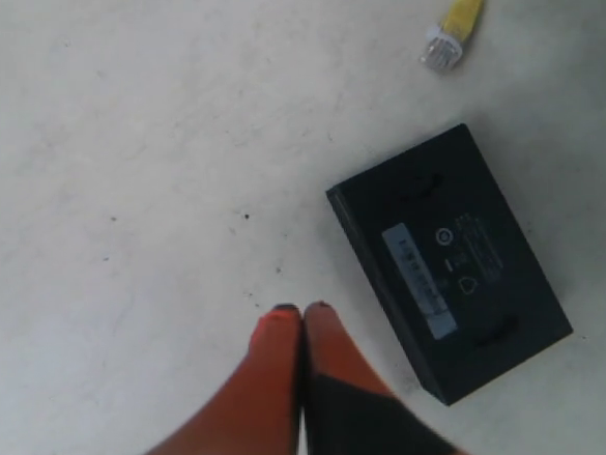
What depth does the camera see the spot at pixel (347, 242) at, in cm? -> Approximately 19.2 cm.
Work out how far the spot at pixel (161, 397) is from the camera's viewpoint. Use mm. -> Approximately 180 mm.
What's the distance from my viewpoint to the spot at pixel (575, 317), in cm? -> Approximately 20.3 cm.
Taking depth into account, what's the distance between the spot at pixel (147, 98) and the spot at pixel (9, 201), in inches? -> Approximately 2.4 in.
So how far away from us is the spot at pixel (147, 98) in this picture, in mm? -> Approximately 188 mm.
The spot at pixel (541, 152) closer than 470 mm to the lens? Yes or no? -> Yes.
